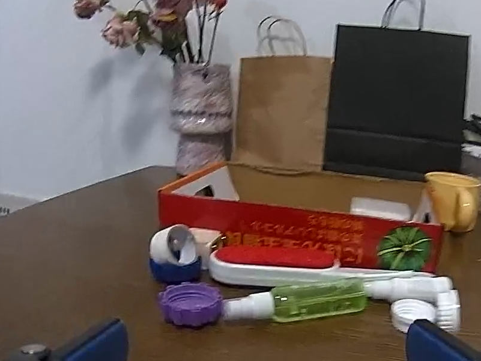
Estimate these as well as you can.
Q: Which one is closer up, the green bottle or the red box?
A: green bottle
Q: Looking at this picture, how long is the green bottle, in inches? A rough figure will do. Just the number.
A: 5
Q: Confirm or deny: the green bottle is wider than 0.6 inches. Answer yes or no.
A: yes
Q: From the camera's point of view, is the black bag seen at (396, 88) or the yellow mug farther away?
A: black bag
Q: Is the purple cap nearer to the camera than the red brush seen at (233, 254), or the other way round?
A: purple cap
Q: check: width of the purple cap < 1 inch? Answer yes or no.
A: no
